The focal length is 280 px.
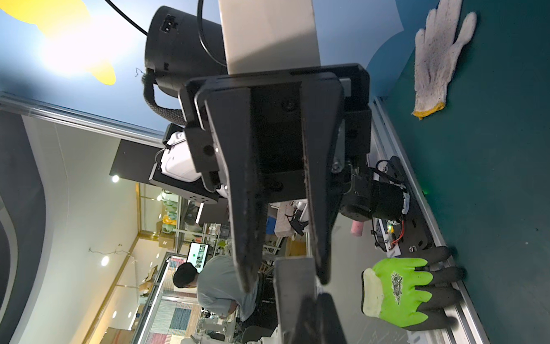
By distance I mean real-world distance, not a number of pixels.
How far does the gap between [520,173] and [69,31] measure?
34.32 inches

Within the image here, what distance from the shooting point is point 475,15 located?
1.265 ft

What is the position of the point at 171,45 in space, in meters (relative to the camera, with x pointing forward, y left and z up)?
(0.188, 0.066, 0.078)

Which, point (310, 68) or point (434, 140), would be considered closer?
point (310, 68)

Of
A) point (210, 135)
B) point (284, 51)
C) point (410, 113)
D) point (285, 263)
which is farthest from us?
point (410, 113)

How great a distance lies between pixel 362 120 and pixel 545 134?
0.271 metres

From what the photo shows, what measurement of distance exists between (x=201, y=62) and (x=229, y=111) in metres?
0.092

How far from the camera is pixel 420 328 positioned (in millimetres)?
381

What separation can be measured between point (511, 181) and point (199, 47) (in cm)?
35.4

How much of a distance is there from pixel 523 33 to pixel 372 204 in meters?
0.301

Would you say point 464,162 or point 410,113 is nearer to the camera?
point 464,162

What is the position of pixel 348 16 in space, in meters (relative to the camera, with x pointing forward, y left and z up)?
(0.585, -0.166, 0.326)

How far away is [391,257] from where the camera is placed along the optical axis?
1.628 ft

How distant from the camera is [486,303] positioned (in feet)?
0.993

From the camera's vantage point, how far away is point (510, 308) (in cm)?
27.5

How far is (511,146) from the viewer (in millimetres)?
300

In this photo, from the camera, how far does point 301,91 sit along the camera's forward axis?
12.0 cm

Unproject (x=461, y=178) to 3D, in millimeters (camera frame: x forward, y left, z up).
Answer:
(369, -269, -9)

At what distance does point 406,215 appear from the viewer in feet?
1.519

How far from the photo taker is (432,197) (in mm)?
424

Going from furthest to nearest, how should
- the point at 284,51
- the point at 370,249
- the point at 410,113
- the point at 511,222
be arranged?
1. the point at 370,249
2. the point at 410,113
3. the point at 511,222
4. the point at 284,51

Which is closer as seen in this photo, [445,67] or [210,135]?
[210,135]

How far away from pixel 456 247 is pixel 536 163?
0.142m
